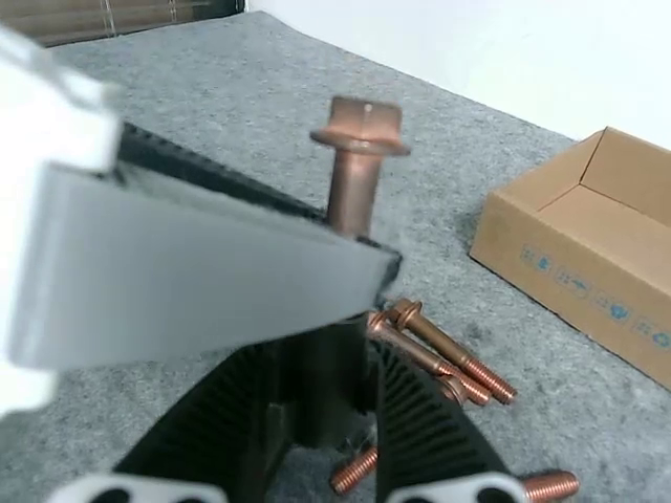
Q1. i need the depth for the short dark cylindrical sleeve at (x=327, y=378)
Give it in centimeters. Use a full sentence.
A1. The depth at the short dark cylindrical sleeve at (x=327, y=378) is 11.0 centimetres.

Q2. Where along the depth axis is the surface at (x=158, y=306), counting from the camera (centimeters)? Use a full sentence.
A2. From the lens, the surface at (x=158, y=306) is about 6.3 centimetres away.

Q3. How far is the surface at (x=540, y=268) from where the picture was taken (centimeters)? Tell me briefly.
A3. The surface at (x=540, y=268) sits 26.1 centimetres from the camera.

Q4. what is distance between the short dark cylindrical sleeve at (x=327, y=378) and the surface at (x=120, y=42)
Give it in centimeters. Use a full sentence.
A4. The estimated distance from the surface at (x=120, y=42) to the short dark cylindrical sleeve at (x=327, y=378) is 58.3 centimetres.

Q5. Is the camera closer to the surface at (x=296, y=51) than to the surface at (x=62, y=435)? Reply YES or NO.
A5. NO

Q6. Checking: how far is the surface at (x=120, y=42) from my camera right now (centimeters)? Use a full sentence.
A6. Relative to the camera, the surface at (x=120, y=42) sits at a depth of 55.3 centimetres.

